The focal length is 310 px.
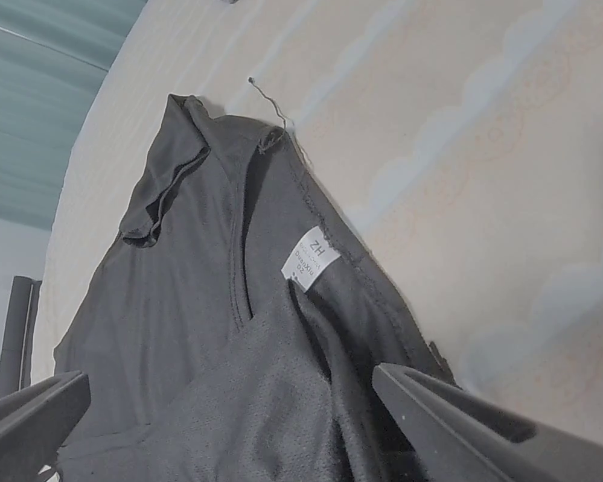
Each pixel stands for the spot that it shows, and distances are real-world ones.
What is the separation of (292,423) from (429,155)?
12.6cm

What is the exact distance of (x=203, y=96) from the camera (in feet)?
0.922

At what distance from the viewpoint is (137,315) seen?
26.3 centimetres

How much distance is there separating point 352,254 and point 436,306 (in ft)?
0.141

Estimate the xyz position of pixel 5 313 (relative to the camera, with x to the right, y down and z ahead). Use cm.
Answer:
(-215.9, 60.9, 165.5)

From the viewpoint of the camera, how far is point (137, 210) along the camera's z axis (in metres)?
0.287

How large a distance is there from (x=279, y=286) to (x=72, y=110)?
191.7 centimetres

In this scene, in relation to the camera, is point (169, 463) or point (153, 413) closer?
point (169, 463)

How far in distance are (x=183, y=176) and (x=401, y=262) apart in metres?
0.201

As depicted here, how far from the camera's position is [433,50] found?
0.132 metres

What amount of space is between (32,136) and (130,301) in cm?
195.4

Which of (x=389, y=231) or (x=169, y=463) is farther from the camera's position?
(x=169, y=463)

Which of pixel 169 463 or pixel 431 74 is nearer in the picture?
pixel 431 74

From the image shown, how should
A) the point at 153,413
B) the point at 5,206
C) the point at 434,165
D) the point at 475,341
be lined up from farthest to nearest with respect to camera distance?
the point at 5,206
the point at 153,413
the point at 434,165
the point at 475,341

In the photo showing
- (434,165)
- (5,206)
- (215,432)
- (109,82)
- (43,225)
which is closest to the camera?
(434,165)

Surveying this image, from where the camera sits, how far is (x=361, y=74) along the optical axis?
0.159m

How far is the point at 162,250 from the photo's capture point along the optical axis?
261mm

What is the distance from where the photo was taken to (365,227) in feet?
0.471

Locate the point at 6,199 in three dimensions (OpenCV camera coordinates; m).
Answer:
(-2.200, -0.285, 1.681)

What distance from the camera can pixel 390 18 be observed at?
5.92 inches

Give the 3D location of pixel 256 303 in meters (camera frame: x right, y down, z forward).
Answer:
(-0.024, 0.035, 0.173)

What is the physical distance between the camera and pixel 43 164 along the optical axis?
1.603 metres

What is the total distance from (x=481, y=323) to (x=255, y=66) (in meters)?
0.230
